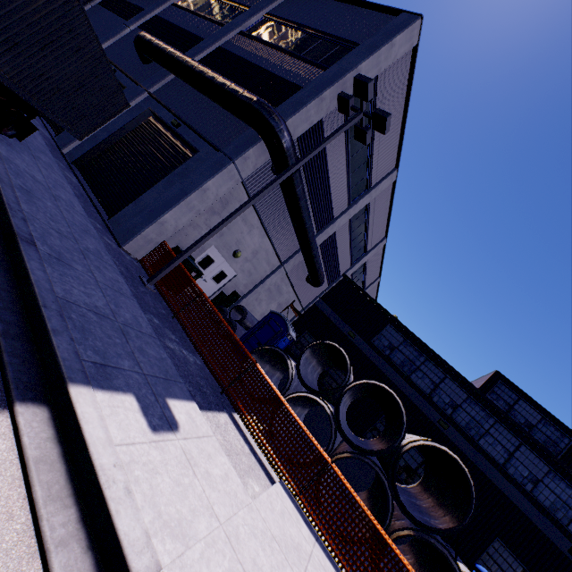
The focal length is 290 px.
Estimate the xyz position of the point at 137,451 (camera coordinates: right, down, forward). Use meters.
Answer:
(-1.74, 1.93, 3.34)

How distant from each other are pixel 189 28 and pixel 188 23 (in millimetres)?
663

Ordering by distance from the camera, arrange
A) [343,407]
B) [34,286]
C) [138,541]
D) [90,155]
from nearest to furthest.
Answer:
1. [138,541]
2. [34,286]
3. [343,407]
4. [90,155]

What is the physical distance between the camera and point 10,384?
2.85 meters

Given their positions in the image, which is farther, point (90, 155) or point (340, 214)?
point (340, 214)

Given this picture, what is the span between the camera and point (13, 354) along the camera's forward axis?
3133 mm

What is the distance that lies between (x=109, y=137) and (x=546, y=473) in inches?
978

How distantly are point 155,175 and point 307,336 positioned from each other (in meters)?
11.5

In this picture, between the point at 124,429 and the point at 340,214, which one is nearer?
the point at 124,429

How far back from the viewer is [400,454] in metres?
7.73

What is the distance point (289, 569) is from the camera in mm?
4199

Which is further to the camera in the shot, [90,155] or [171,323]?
[90,155]

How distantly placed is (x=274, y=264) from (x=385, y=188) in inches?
386

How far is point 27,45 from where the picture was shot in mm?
6047

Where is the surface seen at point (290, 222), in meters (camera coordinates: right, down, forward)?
(0.27, -3.44, 15.62)

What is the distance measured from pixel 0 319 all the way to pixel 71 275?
1.94m

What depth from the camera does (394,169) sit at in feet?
61.8

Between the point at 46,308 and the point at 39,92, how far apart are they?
731cm

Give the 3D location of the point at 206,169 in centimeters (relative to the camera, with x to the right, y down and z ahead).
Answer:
(-299, -436, 1070)

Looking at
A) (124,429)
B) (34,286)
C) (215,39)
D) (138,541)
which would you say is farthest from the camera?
(215,39)

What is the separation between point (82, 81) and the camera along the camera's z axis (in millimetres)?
8242

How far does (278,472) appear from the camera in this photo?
6.66 metres

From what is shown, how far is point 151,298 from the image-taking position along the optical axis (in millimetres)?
8828
